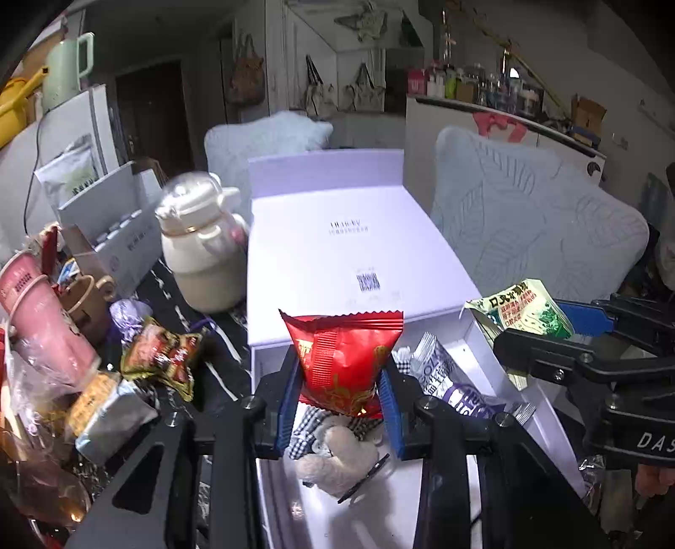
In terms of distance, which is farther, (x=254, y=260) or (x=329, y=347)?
(x=254, y=260)

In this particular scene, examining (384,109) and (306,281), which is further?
(384,109)

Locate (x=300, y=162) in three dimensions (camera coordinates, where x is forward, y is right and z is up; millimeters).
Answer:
(318, -48, 165)

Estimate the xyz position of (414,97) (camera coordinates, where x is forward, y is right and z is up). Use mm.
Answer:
(1173, 454, 1100)

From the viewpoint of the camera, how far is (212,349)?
10.39 inches

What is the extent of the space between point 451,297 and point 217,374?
0.248 m

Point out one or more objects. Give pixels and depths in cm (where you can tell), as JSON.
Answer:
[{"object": "purple-and-white sachet", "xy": [460, 389], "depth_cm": 17.6}, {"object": "pink cup", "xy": [42, 321]}, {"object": "red snack packet", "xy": [344, 359], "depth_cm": 9.5}, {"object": "checked cloth", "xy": [304, 427], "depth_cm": 15.6}, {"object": "cream bottle", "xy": [203, 254], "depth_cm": 24.1}, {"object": "grey carton", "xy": [114, 228]}]

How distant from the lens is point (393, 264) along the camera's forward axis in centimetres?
25.5

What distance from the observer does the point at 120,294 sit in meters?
0.300

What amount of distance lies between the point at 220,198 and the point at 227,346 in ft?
0.529

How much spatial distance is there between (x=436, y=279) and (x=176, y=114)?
3779mm

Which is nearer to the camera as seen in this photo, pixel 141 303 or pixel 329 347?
pixel 329 347

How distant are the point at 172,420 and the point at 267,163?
1.063 ft

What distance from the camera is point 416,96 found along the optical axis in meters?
1.162

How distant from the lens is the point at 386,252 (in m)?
0.267

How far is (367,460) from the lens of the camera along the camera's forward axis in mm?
147

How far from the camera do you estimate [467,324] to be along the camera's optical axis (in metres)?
0.245

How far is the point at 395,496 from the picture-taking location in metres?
0.148
